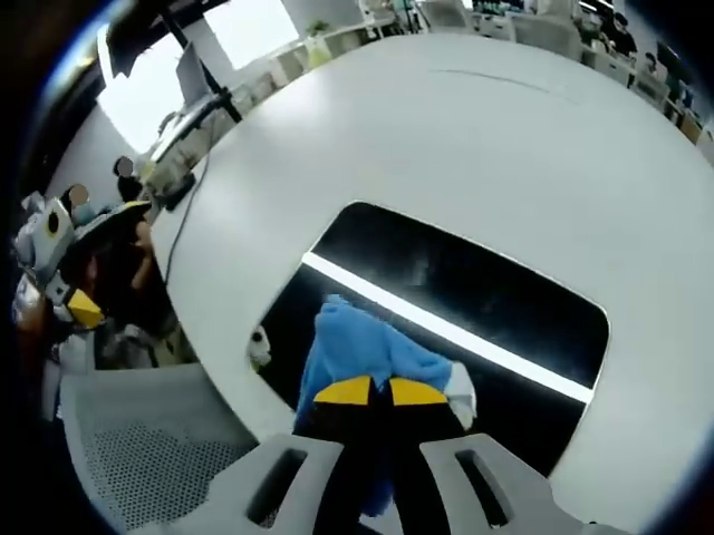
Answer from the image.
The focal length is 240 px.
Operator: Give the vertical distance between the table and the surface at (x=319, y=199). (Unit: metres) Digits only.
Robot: 0.000
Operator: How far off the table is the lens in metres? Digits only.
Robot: 0.145
